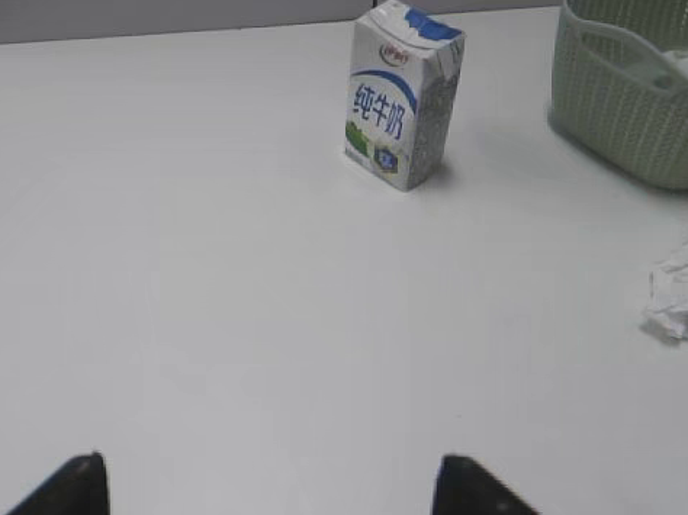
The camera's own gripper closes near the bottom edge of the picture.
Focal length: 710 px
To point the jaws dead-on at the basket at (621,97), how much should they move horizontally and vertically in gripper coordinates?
229 millimeters right, then 44 millimeters up
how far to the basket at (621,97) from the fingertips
447 millimeters
